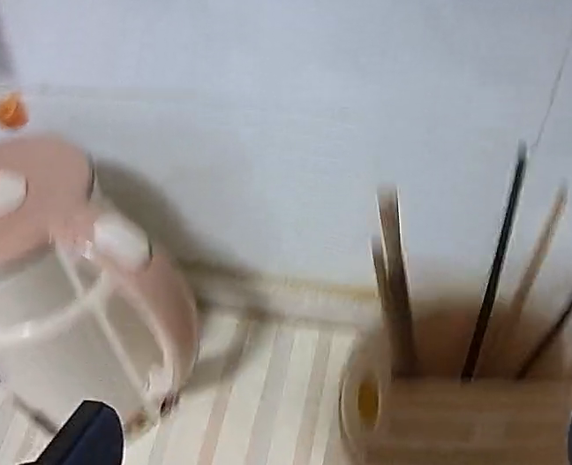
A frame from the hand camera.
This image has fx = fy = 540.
measured depth of the pink kettle near (x=65, y=281) = 31.8 cm
nearer to lens (the point at (x=369, y=312) / the round wooden utensil holder near (x=468, y=441)) = the round wooden utensil holder near (x=468, y=441)
the point at (x=39, y=317) or the point at (x=129, y=377) in front = the point at (x=39, y=317)
